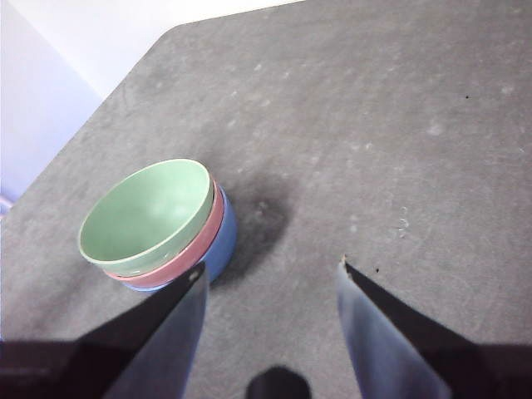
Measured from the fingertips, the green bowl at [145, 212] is 37.8 centimeters away.
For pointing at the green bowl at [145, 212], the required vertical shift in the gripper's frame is down.
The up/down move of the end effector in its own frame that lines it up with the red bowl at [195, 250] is 10.7 centimeters down.
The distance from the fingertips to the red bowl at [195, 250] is 24.4 centimeters.
